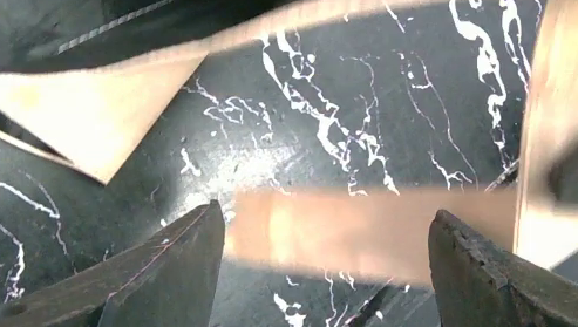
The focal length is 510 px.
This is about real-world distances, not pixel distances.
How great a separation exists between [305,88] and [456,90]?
119 mm

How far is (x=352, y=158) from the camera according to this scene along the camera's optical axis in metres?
0.303

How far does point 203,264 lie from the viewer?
0.131 m

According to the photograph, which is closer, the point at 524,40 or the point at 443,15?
the point at 443,15

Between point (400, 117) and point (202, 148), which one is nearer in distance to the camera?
point (202, 148)

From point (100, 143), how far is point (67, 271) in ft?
0.197

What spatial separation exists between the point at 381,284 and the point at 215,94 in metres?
0.155

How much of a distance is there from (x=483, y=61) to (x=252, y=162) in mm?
191

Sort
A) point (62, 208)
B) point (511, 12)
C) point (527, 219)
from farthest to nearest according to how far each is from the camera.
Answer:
1. point (511, 12)
2. point (62, 208)
3. point (527, 219)

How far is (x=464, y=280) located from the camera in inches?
4.19

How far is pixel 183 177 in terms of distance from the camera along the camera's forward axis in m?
0.258

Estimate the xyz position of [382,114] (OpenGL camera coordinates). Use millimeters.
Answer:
(59, 31, -312)

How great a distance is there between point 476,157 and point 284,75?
159mm

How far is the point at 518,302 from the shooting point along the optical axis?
0.078m

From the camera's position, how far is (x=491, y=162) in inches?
14.08

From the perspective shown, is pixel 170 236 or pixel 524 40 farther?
pixel 524 40

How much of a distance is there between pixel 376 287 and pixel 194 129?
0.149 metres

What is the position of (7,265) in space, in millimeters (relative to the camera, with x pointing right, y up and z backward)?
(-119, -43, -225)

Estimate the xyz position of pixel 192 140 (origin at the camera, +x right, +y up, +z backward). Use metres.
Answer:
(-0.048, 0.012, -0.259)

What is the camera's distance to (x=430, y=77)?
329mm

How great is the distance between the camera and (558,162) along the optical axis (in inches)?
3.48

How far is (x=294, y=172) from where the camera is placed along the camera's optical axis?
0.285 meters

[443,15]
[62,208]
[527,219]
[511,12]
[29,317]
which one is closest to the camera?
[29,317]
